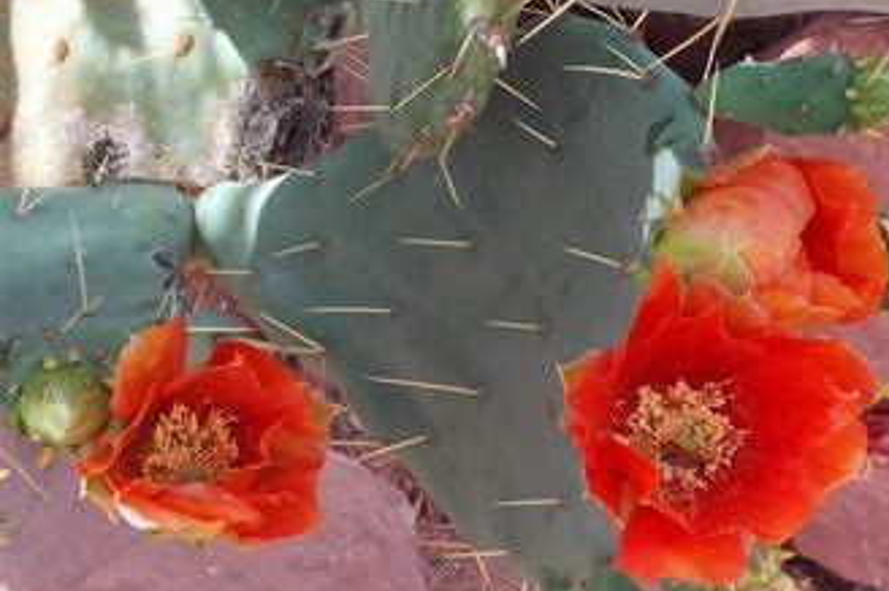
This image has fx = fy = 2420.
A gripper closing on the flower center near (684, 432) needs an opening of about 0.025 m.
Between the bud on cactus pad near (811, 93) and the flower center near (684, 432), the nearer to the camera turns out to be the flower center.
